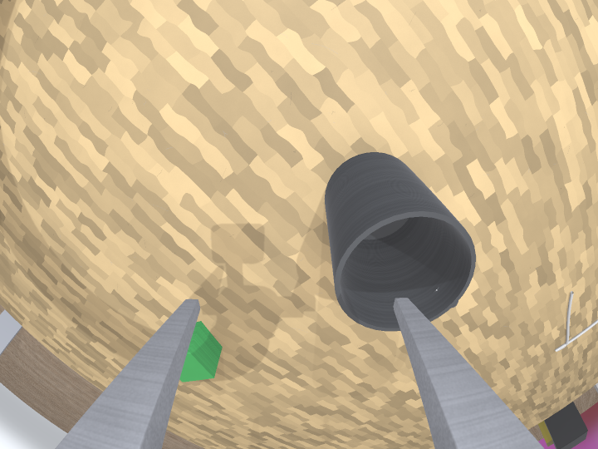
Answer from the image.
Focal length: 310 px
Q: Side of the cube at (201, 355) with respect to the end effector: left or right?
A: Left
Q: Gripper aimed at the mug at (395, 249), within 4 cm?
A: No
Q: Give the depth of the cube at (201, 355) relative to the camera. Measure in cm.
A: 31.4 cm
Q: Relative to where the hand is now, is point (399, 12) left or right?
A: Right
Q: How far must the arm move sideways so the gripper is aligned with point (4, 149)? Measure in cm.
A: Left by 34.4 cm
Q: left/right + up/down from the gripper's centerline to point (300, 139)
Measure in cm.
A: Right by 0.3 cm, up by 2.6 cm
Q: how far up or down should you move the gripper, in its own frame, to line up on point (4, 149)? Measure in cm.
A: Up by 4.4 cm
